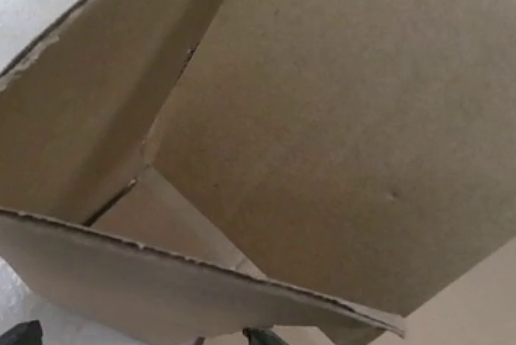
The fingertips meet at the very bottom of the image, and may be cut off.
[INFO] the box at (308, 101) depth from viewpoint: 9.5 cm
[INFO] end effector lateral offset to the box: Right by 3.1 cm
